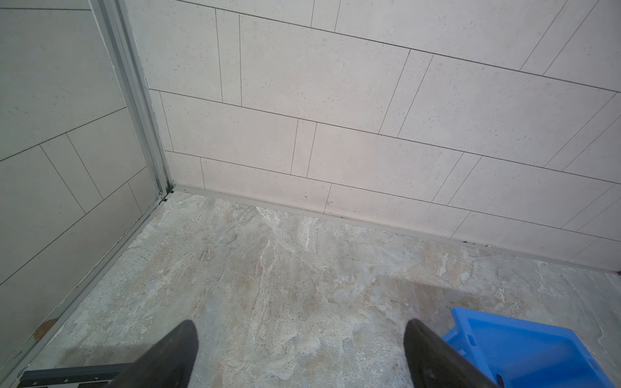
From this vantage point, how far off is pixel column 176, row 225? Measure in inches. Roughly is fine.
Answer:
17
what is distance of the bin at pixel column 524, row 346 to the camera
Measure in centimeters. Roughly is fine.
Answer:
27
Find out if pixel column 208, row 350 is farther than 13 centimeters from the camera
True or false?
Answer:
true
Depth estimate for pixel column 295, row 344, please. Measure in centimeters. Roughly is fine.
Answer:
30
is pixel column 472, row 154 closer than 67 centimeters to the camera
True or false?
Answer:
true
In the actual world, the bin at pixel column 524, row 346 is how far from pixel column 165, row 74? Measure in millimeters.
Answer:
660
